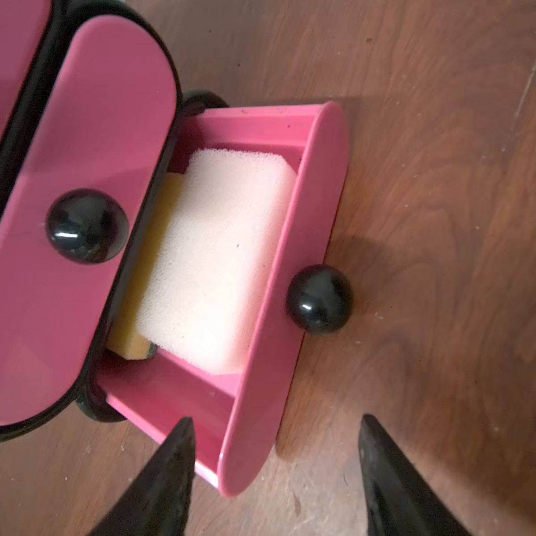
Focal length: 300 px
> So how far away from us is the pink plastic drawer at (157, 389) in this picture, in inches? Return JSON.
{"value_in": 6.8}
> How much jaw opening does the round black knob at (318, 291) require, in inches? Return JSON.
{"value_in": 1.1}
